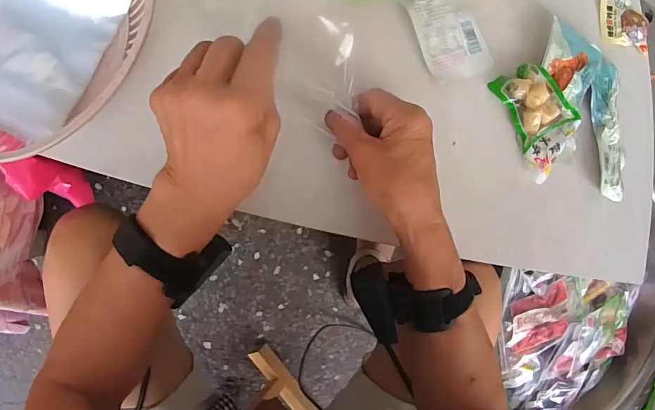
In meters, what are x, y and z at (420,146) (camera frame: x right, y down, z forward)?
(0.068, -0.041, 0.307)

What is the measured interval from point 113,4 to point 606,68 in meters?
0.56

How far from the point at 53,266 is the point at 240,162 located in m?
0.20

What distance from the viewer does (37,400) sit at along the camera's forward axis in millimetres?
238

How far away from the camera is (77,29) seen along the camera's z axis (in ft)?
1.01

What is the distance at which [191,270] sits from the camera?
0.948 feet

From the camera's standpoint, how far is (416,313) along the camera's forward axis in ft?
1.11

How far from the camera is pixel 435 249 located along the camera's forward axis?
310mm

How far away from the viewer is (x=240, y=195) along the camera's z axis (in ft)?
0.88

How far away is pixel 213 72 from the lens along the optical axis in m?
0.23

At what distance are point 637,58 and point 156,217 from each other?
2.068 ft

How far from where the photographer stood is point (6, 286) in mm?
448

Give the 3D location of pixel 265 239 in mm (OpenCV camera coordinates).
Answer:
(-115, 67, 816)

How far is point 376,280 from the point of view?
35.1 cm

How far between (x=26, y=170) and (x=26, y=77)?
8.2 cm

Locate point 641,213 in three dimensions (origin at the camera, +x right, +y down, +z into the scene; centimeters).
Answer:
(41.7, 2.9, 46.1)
